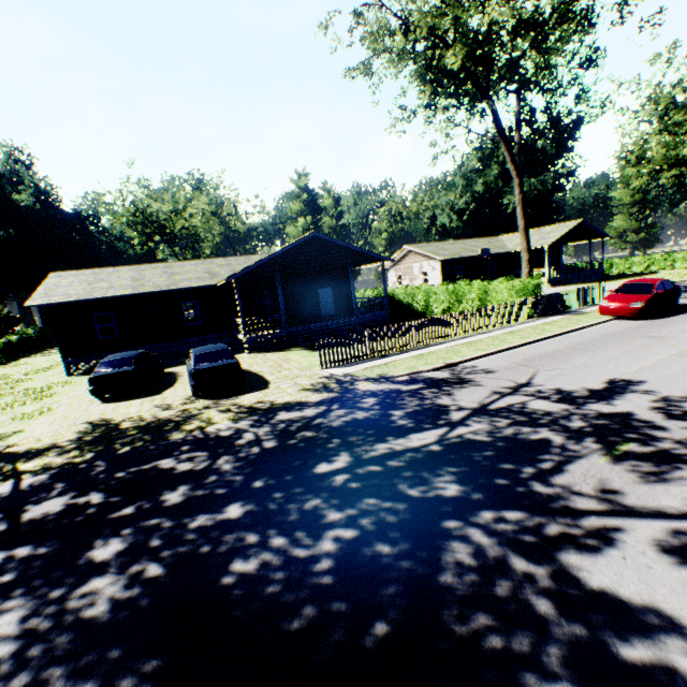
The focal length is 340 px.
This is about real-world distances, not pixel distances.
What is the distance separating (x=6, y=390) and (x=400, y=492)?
2413cm

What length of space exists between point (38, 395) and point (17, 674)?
1762 cm

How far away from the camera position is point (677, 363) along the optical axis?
9.80 meters

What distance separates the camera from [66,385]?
18328mm

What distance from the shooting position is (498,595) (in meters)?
3.71

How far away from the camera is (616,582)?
12.1 feet

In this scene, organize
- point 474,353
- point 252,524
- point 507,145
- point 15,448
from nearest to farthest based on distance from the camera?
point 252,524 → point 15,448 → point 474,353 → point 507,145

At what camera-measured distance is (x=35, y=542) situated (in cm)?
558

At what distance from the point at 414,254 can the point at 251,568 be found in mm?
38976

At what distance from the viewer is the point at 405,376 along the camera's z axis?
12.0 m

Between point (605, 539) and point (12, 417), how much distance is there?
1873 centimetres

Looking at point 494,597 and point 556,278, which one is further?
point 556,278

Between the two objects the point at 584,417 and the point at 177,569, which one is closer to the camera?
the point at 177,569

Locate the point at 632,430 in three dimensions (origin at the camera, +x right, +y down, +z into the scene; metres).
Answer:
(5.55, 1.68, 6.59)

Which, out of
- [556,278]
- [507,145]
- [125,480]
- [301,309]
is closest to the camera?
[125,480]

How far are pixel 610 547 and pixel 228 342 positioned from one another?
25957mm

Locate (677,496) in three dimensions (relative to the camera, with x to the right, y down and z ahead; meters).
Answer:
(4.66, 2.13, 4.79)

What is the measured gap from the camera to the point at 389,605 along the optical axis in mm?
3744

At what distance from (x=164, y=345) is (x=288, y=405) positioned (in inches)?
643

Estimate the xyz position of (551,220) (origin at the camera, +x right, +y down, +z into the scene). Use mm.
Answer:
(32200, -19054, 53250)

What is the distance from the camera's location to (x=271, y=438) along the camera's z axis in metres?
8.34

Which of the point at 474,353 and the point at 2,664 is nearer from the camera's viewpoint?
the point at 2,664

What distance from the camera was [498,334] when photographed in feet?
53.9
